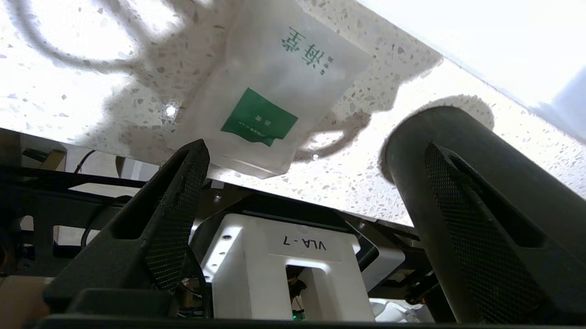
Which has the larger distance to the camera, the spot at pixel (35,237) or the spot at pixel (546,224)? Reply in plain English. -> The farther one is the spot at pixel (35,237).
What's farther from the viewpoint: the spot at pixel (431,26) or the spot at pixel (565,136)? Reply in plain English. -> The spot at pixel (565,136) is the more distant one.
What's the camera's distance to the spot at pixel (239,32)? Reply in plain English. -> Roughly 13.2cm from the viewpoint.
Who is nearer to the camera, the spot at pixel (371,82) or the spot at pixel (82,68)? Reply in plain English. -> The closer one is the spot at pixel (82,68).
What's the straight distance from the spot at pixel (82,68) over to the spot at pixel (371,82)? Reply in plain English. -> Around 14.5cm, point to point.
